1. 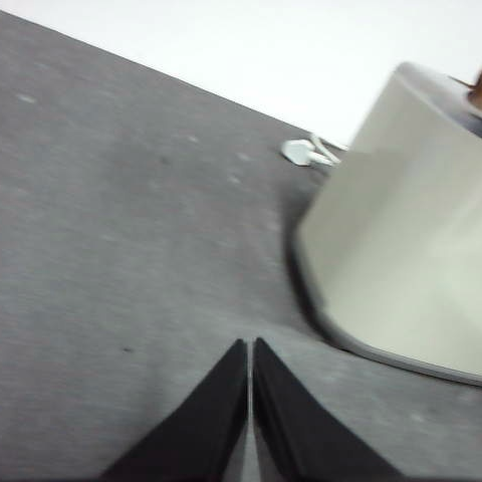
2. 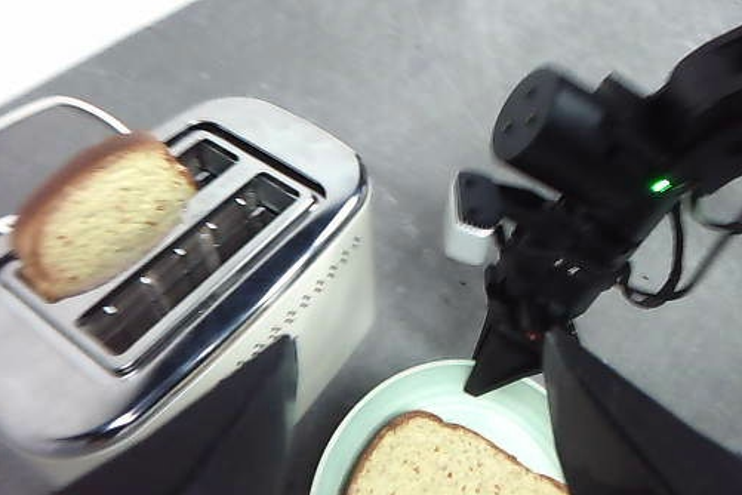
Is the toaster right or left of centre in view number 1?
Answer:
right
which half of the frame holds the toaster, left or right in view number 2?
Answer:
left
